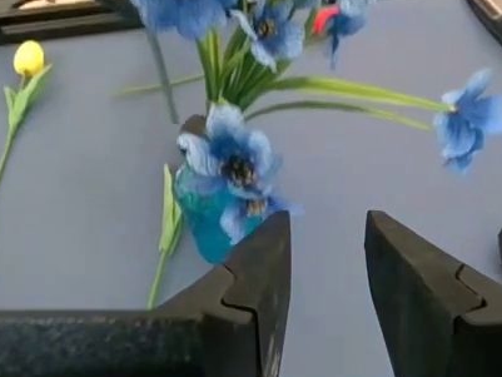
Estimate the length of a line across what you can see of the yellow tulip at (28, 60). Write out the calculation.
Actual size ≈ 4.9 cm
Edges: (28, 41), (28, 77)
Size in pixels = 77 − 41 = 36 px
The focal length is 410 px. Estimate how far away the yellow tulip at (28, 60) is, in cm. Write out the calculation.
Distance = focal length × actual size ÷ size in pixels = 410 × 4.9 ÷ 36 = 55.8 cm
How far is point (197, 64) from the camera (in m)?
0.552
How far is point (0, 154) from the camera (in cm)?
45.6
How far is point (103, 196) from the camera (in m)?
0.411
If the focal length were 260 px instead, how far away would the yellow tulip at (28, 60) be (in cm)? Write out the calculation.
Distance = focal length × actual size ÷ size in pixels = 260 × 4.9 ÷ 36 = 35.4 cm
